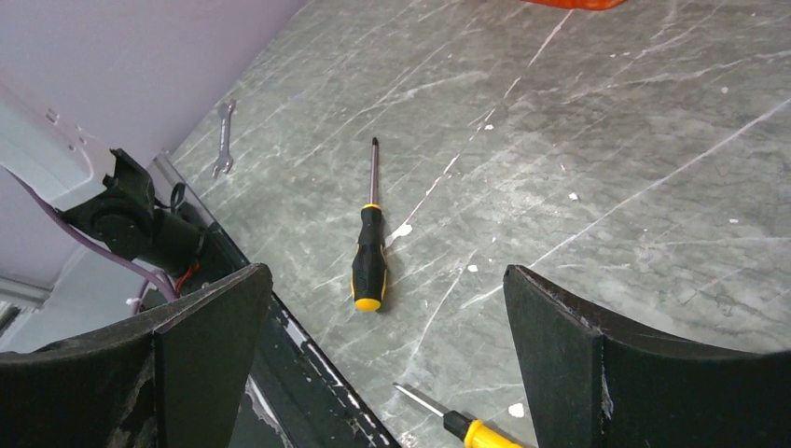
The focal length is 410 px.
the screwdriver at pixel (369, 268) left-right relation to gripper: left
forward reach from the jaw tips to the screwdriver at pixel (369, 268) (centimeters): 10.5
